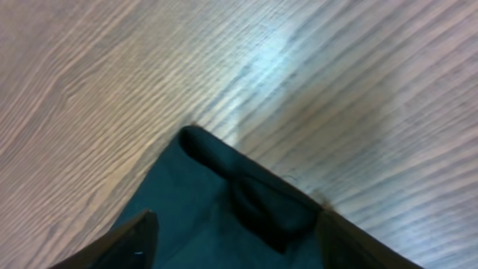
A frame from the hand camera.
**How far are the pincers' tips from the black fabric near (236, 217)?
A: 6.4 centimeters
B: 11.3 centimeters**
B

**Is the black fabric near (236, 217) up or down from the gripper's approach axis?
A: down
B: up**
A

